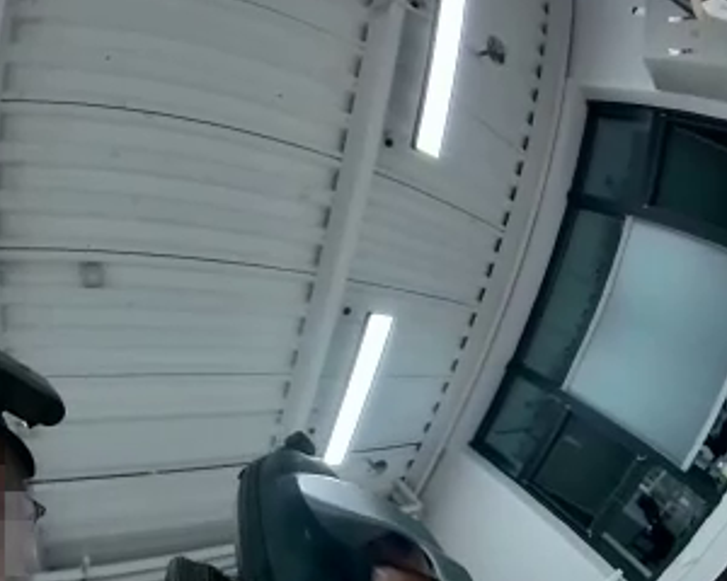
the spot at 122,180 camera depth = 1.70 meters
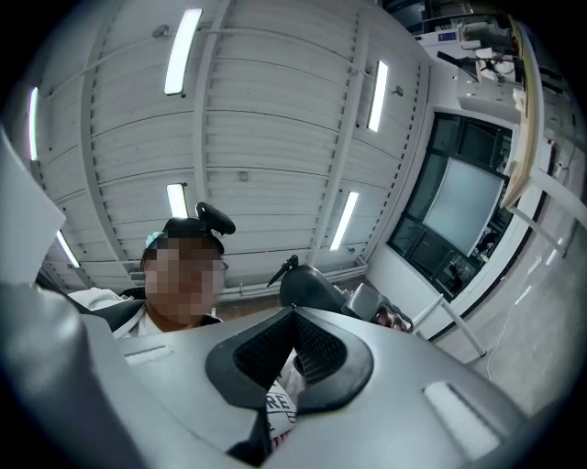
the spot at 177,147 camera depth = 1.32 meters
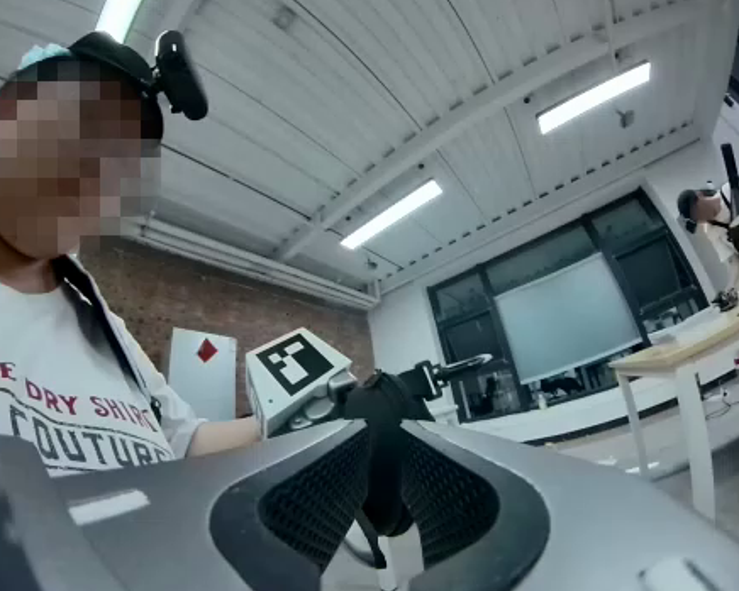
the spot at 268,160 camera depth = 2.13 meters
